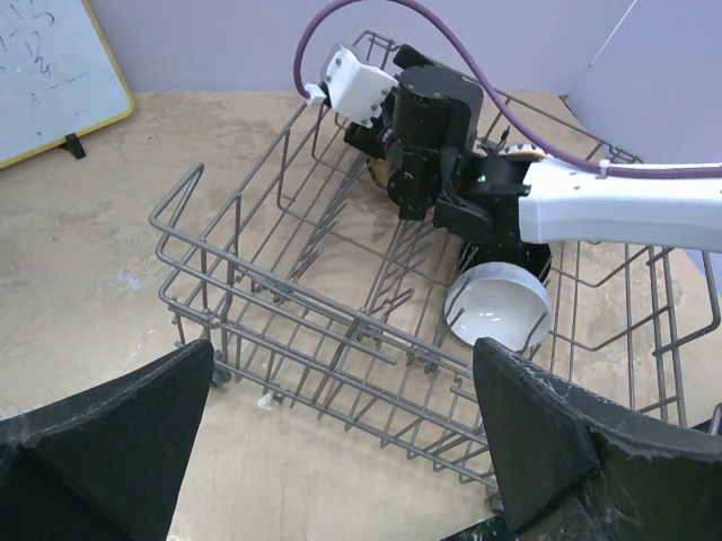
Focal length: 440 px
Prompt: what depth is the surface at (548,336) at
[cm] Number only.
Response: 59.5

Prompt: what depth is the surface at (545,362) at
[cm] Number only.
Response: 57.2

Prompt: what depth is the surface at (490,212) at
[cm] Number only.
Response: 38.0

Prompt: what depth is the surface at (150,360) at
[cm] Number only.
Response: 45.7

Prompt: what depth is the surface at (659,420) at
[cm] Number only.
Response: 7.9

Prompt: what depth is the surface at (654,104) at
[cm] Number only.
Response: 83.3

